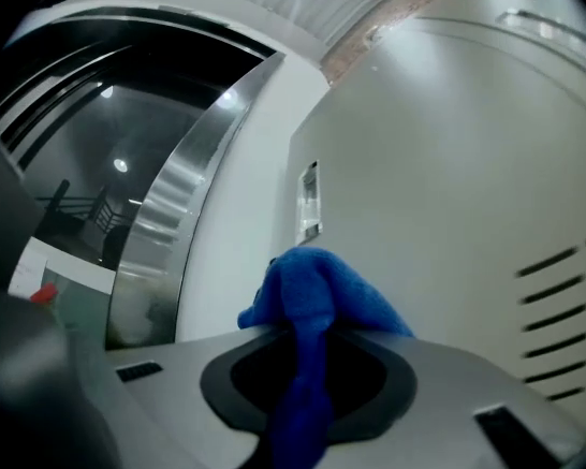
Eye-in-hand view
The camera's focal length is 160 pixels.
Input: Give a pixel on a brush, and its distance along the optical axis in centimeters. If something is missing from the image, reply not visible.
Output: not visible
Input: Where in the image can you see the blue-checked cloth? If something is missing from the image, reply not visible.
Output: not visible
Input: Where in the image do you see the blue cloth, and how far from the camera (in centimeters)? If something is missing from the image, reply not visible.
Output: <307, 303>, 8.6 cm
